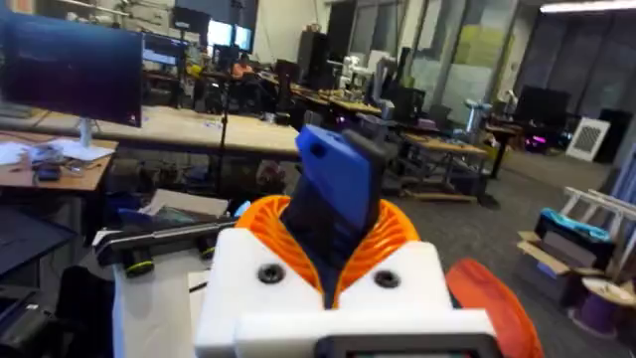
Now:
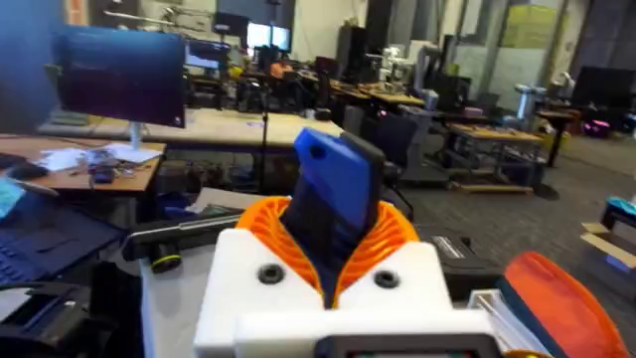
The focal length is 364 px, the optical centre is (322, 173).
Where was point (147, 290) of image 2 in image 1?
[120, 294]
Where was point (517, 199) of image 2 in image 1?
[463, 208]
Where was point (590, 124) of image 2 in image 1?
[530, 140]
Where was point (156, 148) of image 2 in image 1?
[108, 146]
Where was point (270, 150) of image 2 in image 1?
[228, 152]
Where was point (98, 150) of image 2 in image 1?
[43, 146]
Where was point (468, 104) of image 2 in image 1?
[422, 116]
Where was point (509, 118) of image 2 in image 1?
[458, 131]
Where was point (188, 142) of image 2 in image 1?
[142, 141]
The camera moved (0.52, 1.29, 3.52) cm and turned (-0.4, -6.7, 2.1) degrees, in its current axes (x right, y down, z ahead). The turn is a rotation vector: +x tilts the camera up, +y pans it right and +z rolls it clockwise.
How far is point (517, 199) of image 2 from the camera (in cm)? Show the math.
In image 1: (463, 208)
Lens distortion: small
With the camera's turn undone = (463, 208) rotated by (0.4, 6.7, -2.1) degrees = (516, 201)
Parallax in y = 201 − 199 = 2 px, too small to triangulate
Depth by eye ≈ 366.0 cm
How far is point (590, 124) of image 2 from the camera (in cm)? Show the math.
In image 1: (530, 140)
Lens distortion: small
With the camera's turn undone = (530, 140) rotated by (0.4, 6.7, -2.1) degrees = (589, 126)
Parallax in y = 126 − 124 = 2 px, too small to triangulate
Depth by eye ≈ 513.5 cm
